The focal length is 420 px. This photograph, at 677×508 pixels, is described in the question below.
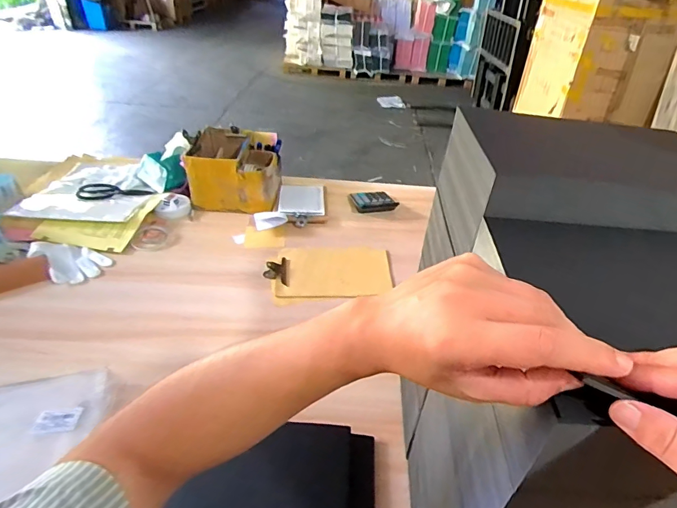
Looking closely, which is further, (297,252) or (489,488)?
(297,252)

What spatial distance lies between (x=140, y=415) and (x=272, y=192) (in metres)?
0.853

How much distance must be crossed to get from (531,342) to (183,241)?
971 millimetres

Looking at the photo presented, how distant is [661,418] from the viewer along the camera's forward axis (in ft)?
0.649

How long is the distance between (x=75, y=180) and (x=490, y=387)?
51.04 inches

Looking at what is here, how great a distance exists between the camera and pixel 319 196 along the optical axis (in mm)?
1200

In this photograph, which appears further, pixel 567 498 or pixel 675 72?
pixel 675 72

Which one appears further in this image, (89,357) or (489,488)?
(89,357)

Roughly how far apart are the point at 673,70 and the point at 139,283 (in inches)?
100.52

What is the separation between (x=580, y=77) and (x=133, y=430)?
2526 mm

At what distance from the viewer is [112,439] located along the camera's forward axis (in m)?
0.338

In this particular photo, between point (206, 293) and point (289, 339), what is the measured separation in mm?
660

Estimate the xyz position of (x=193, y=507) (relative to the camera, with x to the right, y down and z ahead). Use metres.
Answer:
(-0.177, 0.314, 0.546)

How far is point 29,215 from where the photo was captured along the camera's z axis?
1.044 m

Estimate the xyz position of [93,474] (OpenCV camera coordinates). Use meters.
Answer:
(-0.165, 0.150, 0.306)

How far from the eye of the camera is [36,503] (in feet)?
0.945

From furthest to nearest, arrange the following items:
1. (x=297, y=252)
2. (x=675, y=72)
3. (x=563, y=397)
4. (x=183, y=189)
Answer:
(x=675, y=72) > (x=183, y=189) > (x=297, y=252) > (x=563, y=397)

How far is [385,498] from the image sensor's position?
1.887ft

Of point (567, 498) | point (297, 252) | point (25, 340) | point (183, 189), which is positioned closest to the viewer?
point (567, 498)

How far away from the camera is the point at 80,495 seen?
0.294 metres

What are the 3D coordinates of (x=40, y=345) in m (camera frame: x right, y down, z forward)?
(-0.531, 0.165, 0.821)

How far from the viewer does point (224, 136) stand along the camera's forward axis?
121.9 cm

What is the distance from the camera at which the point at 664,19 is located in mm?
1923
